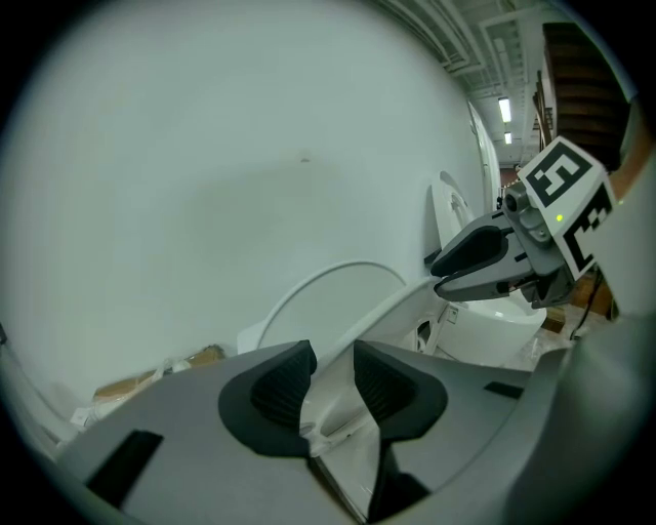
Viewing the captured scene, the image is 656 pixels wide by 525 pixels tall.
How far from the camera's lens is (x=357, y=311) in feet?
0.815

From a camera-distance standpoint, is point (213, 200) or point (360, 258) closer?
point (213, 200)

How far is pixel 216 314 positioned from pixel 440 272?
0.475 metres

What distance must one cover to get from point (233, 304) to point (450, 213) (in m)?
0.887

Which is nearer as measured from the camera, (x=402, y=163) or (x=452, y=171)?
(x=402, y=163)

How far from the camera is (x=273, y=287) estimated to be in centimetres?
39.6

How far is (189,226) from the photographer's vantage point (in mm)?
270

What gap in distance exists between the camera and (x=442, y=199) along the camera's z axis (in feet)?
1.949

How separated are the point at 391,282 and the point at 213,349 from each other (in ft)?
1.545

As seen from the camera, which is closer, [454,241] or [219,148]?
[454,241]

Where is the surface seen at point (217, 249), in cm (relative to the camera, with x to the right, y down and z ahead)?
(-26.5, -3.2, 31.3)

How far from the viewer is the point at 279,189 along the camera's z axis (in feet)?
1.177

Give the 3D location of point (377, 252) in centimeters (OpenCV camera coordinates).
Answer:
(17.7, -4.1, 57.8)

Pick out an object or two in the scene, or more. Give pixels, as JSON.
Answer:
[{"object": "toilet seat", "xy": [395, 308]}]

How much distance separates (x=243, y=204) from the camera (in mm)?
324

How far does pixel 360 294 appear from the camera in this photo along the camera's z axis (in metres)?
0.248

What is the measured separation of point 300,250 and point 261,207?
15.1cm

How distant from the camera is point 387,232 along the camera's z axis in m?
0.588
